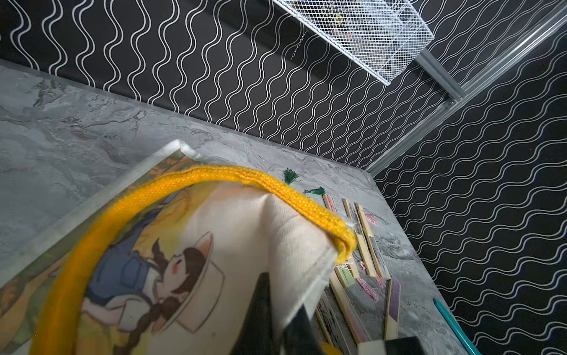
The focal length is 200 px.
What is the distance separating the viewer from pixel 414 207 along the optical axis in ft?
2.31

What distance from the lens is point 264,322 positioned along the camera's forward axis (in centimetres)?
6.2

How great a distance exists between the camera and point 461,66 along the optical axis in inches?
22.32

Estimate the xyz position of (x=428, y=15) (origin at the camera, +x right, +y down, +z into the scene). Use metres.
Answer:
(0.343, -0.330, 0.454)

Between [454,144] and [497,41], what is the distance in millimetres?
269

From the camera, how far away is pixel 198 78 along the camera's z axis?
1.466 ft

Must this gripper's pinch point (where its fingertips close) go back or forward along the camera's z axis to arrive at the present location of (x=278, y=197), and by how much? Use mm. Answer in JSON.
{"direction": "forward", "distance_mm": 19}

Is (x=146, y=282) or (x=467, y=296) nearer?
(x=146, y=282)

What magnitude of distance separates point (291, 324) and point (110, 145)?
1.355 ft

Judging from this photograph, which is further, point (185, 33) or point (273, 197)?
point (185, 33)

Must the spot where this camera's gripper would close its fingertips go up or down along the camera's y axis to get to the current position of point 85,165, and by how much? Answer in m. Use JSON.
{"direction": "up", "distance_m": 0.055}

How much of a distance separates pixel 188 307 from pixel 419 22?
47.7 centimetres

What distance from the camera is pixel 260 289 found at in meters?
0.08

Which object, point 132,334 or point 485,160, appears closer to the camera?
point 132,334

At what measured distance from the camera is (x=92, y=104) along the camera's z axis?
0.37 metres

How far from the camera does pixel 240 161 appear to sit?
48.7 centimetres

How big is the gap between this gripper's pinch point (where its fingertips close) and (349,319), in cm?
3.5

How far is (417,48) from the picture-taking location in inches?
14.83

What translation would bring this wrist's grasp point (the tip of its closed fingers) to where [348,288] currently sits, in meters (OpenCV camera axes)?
(0.147, 0.191, 0.330)

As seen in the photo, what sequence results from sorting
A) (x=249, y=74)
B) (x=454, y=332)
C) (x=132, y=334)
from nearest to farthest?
(x=132, y=334) < (x=249, y=74) < (x=454, y=332)

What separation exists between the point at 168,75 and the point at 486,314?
0.95 m

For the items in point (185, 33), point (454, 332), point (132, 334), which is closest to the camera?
point (132, 334)

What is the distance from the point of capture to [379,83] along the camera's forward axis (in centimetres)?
56.2

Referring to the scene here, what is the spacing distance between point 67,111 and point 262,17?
0.38 meters

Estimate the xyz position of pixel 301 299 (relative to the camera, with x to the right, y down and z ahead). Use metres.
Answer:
(0.008, 0.045, 0.073)

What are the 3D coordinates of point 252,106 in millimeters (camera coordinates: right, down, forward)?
(-71, -155, 526)

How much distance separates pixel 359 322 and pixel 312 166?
591mm
